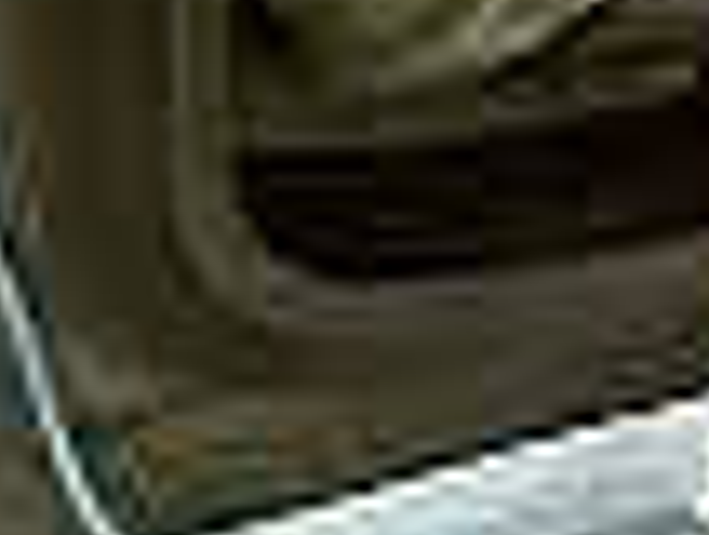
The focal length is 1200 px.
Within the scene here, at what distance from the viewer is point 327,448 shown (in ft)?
0.813

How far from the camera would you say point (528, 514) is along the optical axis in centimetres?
28.2

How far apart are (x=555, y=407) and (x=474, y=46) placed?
13.7 cm

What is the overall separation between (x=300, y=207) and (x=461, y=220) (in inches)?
1.38

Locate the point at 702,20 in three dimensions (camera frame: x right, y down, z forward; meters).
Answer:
(0.051, -0.036, 0.176)

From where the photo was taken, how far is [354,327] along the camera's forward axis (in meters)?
0.215

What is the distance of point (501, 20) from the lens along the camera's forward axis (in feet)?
0.517

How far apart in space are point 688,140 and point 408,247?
10.8 cm

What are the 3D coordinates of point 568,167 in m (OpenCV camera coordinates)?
(0.051, -0.024, 0.287)

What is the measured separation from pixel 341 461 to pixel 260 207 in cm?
5.7

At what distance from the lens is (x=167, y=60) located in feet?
0.594

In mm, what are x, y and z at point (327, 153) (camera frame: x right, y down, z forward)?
(-6, -26, 269)

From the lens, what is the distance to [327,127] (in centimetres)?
26.9

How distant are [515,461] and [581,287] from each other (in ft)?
0.177

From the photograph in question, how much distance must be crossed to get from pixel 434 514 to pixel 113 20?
136 mm

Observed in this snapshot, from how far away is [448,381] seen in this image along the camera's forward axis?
26.1 cm

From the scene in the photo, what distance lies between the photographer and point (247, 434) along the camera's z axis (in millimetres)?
235

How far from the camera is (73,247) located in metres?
0.203
